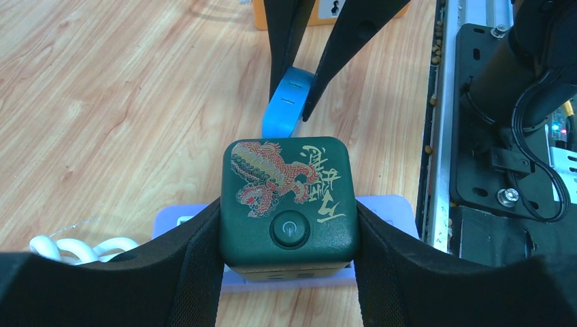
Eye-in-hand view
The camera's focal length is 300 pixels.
Input: If the purple power strip were slid sideways to the farther side edge of the photo, which edge would it reach, left or right?
Output: left
Input: Would a gripper moving from the purple power strip to the dark green cube plug need to go rightward in the frame?
Output: no
Input: Moving the purple power strip and the dark green cube plug only sideways so that one eclipses the other as seen from the camera, which does the eclipsing, the purple power strip or the dark green cube plug?
Output: the dark green cube plug
